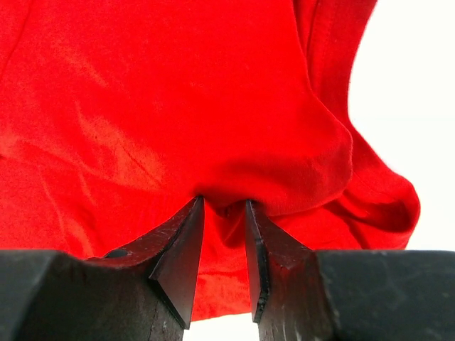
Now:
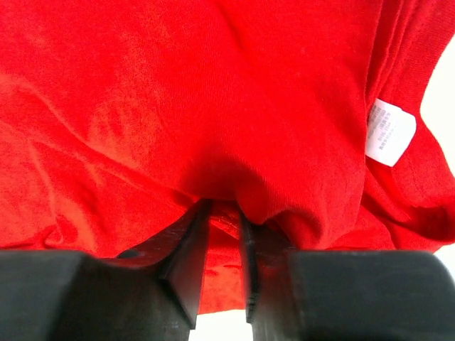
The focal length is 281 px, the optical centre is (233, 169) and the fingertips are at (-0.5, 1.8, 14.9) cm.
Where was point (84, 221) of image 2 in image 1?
[86, 237]
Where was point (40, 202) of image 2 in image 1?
[53, 225]
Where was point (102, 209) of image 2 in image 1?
[98, 226]
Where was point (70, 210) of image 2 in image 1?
[74, 229]
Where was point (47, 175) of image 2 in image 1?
[55, 203]
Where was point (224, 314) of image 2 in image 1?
[216, 320]
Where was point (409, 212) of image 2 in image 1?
[369, 208]
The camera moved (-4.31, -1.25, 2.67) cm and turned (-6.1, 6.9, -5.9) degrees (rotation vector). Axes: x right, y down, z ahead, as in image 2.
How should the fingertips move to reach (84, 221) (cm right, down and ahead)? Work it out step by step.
Same point in image 1: (86, 237)
Lens distortion: small
Without the rotation = (86, 237) rotated by (6.1, -6.9, 5.9) degrees = (38, 192)
Parallax in x = 38 - 84 = -46 px
Pixels from centre = 38 - 233 = -195 px
Depth = (focal length * move right - pixels from centre * move ahead) / parallax = (281 * (-4.31) - (-195) * 2.67) / (-46) = (-1211.11 - (-520.65)) / (-46) = -690.46 / (-46) = 15.0 cm
Right of the camera = (x - centre x) * depth / focal length = (84 - 233) * 15.0 / 281 = -8.0 cm
Down from the camera = (y - centre y) * depth / focal length = (221 - 169) * 15.0 / 281 = 2.8 cm
Offset = (right, down, depth) - fingertips = (-8.0, 2.8, 15.0) - (-0.5, 1.8, 14.9) = (-7.5, 1.0, 0.1) cm
Is that point where the fingertips would close? no
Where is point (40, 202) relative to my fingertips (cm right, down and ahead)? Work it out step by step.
Same point in image 1: (53, 225)
Lens distortion: small
Without the rotation = (53, 225) rotated by (6.1, -6.9, 5.9) degrees = (0, 176)
Parallax in x = 0 - 40 = -40 px
Pixels from centre = 0 - 233 = -233 px
Depth = (focal length * move right - pixels from centre * move ahead) / parallax = (281 * (-4.31) - (-233) * 2.67) / (-40) = (-1211.11 - (-622.11)) / (-40) = -589 / (-40) = 14.7 cm
Right of the camera ≈ -10.3 cm
Down from the camera ≈ 1.8 cm
Offset = (right, down, depth) - fingertips = (-10.3, 1.8, 14.7) - (-0.5, 1.8, 14.9) = (-9.8, 0.0, -0.2) cm
Is that point where the fingertips would close? no
